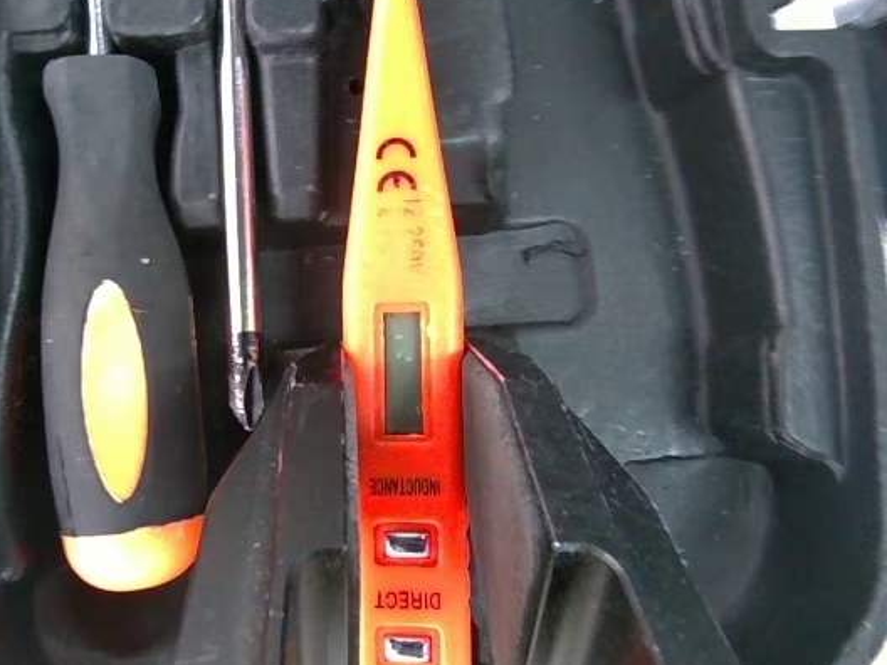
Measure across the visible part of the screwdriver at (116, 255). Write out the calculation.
Real span ≈ 1.9 cm
Endpoints: (47, 261), (178, 251)
Apparent span = sqrt((178 - 47)^2 + (261 - 251)^2) = 131 px
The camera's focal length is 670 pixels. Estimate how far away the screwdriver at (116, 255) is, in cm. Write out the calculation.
Depth = focal length * real span / apparent span = 670 * 1.9 / 131 = 9.7 cm
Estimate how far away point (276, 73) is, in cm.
10.7
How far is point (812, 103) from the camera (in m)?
0.103
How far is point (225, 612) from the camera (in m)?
0.054
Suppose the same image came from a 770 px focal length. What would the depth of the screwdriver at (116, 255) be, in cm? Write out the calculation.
Depth = focal length * real span / apparent span = 770 * 1.9 / 131 = 11.2 cm
